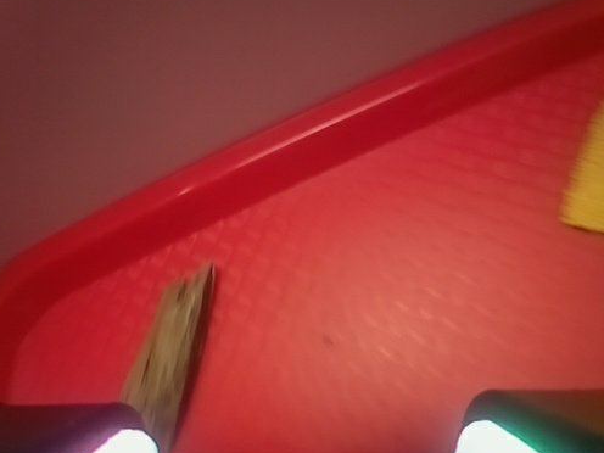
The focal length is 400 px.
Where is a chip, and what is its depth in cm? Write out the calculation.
Pixel: (177, 347)
Edges: (143, 342), (199, 361)
Apparent span = sqrt((199 - 143)**2 + (361 - 342)**2) = 59 px
Physical span ~ 2.5 cm
Depth = focal length * physical span / apparent span = 400 * 2.5 / 59 = 16.9 cm
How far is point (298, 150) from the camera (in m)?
0.171
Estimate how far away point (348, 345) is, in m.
0.153
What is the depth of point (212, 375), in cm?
16.0
